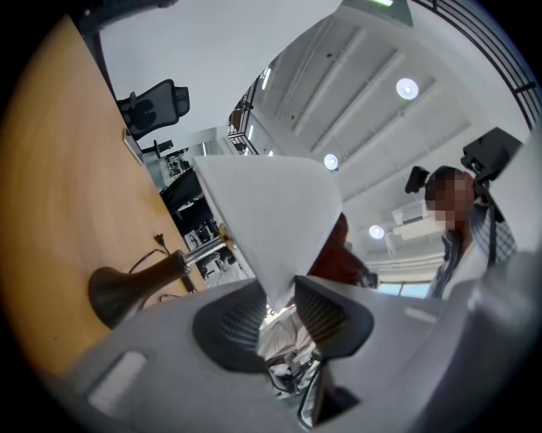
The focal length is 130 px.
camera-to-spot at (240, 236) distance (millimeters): 73
